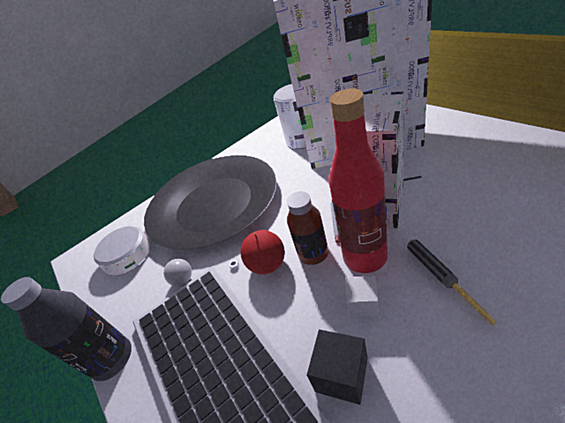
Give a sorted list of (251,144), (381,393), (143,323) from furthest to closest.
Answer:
(251,144), (143,323), (381,393)

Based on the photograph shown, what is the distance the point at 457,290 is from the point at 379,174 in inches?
6.48

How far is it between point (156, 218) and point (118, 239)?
0.248ft

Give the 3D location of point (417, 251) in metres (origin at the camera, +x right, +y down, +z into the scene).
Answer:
(0.171, 0.051, 0.421)

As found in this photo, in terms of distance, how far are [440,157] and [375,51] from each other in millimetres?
208

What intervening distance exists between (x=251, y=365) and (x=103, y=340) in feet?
0.583

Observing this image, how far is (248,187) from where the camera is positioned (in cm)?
62.6

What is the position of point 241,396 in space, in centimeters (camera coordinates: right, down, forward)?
(-4.2, 19.1, 34.3)

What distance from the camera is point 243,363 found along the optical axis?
367 mm

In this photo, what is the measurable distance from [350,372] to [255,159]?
446mm

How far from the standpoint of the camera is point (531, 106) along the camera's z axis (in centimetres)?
54.9

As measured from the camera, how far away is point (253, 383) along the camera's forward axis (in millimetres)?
349

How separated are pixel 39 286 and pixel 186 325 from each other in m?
0.165

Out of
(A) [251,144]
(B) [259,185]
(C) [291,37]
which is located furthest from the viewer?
(A) [251,144]

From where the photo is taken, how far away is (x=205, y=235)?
0.548m

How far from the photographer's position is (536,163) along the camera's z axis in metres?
0.501

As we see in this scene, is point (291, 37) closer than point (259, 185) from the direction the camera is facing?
Yes

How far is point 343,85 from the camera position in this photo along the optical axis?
0.519m

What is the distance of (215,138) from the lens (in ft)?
8.742

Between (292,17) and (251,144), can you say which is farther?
(251,144)

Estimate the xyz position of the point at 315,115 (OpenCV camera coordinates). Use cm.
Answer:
(5.5, -15.9, 55.2)

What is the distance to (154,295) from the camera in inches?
19.38

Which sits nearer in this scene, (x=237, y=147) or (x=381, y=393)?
(x=381, y=393)
